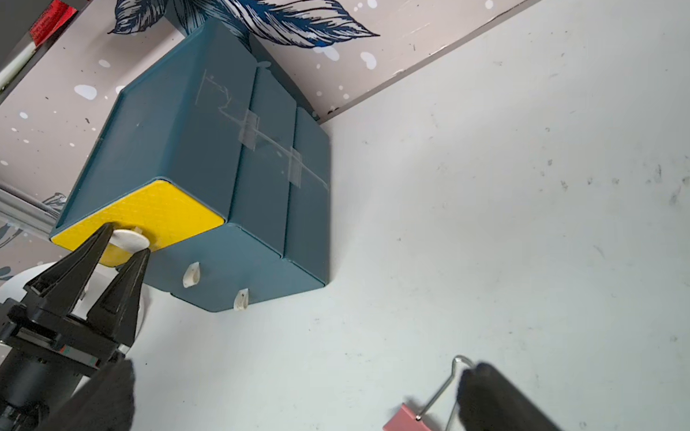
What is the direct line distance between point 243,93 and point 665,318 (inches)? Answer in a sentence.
The vector from point 243,93 to point 665,318 has a length of 14 in.
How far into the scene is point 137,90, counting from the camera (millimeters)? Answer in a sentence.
Point 137,90 is at a depth of 425 mm.
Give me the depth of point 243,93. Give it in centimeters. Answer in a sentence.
Point 243,93 lies at roughly 38 cm from the camera.
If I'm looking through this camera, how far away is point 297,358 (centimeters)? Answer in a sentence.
Point 297,358 lies at roughly 42 cm from the camera.
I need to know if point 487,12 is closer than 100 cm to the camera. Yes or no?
Yes
